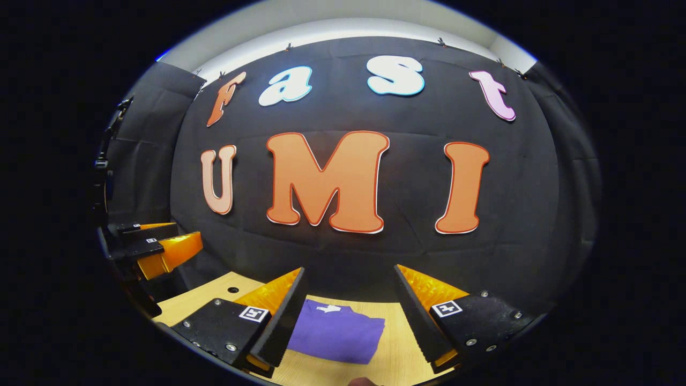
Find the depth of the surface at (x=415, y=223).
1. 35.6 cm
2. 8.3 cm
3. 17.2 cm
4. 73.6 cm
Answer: 1.
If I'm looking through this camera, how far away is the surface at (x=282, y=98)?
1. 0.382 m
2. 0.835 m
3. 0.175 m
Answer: 1.
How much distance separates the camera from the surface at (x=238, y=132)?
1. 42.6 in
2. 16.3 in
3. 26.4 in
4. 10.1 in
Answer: 2.
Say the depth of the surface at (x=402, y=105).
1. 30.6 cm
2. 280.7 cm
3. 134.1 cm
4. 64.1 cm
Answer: 1.
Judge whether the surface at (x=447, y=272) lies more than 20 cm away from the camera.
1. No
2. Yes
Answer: 2.
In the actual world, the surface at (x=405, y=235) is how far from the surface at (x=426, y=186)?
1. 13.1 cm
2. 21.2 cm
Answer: 1.
